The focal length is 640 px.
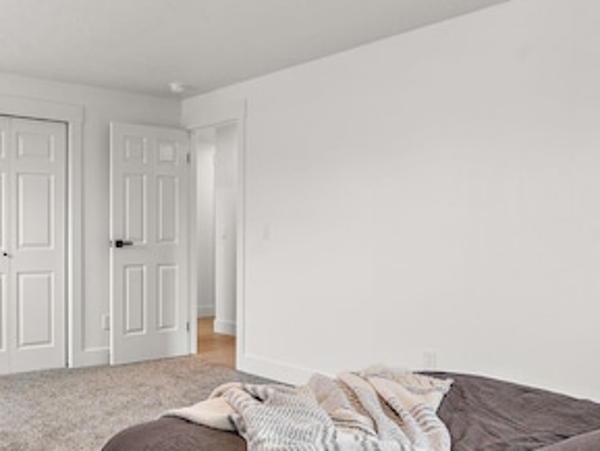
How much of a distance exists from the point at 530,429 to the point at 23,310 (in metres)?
4.31

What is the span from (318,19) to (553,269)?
6.28ft

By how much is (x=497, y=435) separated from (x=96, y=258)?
4.33m

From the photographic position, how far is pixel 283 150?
496cm

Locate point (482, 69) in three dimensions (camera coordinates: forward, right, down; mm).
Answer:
(3800, 1001, -863)

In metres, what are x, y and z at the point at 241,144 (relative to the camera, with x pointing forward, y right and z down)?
(5.29, -0.50, -0.66)

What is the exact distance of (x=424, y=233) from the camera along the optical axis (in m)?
4.03

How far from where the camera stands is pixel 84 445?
127 inches

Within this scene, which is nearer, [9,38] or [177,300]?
[9,38]

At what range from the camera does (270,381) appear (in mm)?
4899

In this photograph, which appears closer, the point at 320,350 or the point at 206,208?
the point at 320,350

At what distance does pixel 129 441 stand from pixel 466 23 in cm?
320

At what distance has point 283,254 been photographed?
4.93 metres

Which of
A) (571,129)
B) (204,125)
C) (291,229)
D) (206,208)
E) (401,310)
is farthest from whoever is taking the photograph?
(206,208)

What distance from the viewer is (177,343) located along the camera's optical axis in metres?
5.76

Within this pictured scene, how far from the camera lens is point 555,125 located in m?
3.48

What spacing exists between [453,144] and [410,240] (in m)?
0.63

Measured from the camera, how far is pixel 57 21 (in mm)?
3743

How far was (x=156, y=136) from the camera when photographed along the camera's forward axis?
5643 millimetres

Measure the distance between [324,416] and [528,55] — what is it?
2708 mm

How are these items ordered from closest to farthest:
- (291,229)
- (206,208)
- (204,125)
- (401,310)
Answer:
1. (401,310)
2. (291,229)
3. (204,125)
4. (206,208)

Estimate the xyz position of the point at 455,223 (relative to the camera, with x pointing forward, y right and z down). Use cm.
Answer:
(388, 89, 0)
